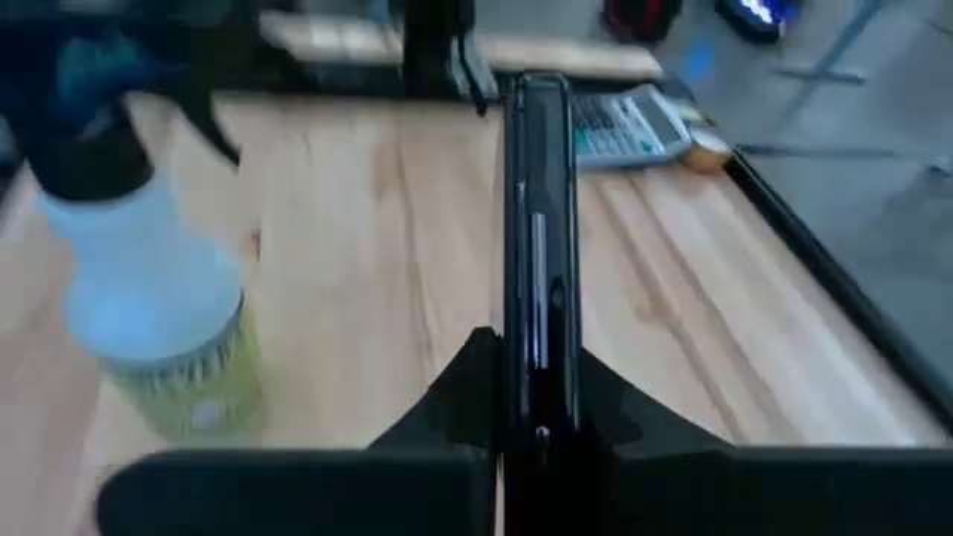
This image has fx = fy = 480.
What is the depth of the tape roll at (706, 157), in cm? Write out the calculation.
Actual size ≈ 4.9 cm
Opposite edges: (702, 171), (713, 132)
Size in pixels = √((713 − 702)² + (171 − 132)²) = 41 px
Depth = focal length × actual size ÷ size in pixels = 480 × 4.9 ÷ 41 = 57.4 cm
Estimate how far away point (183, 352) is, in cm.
20.5
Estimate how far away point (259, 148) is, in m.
0.47
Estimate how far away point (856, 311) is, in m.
0.46
